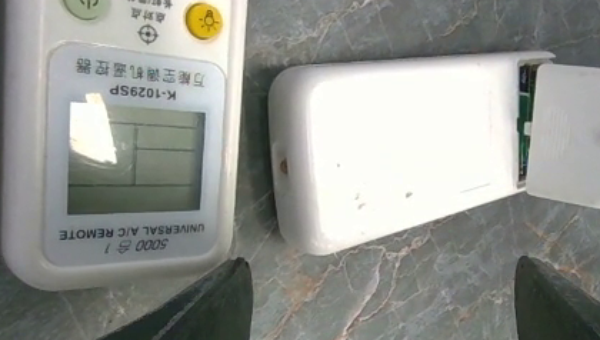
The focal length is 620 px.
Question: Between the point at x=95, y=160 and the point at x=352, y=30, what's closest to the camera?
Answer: The point at x=95, y=160.

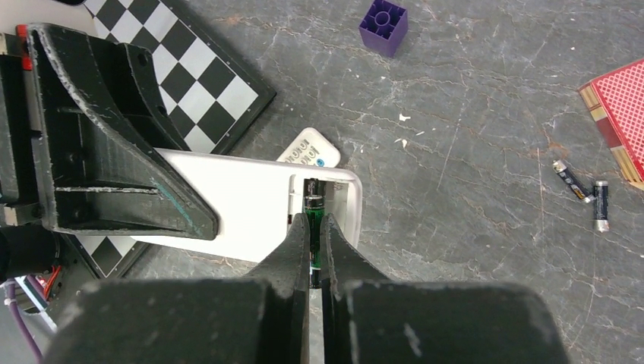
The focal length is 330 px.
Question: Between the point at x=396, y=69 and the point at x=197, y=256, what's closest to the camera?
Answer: The point at x=396, y=69.

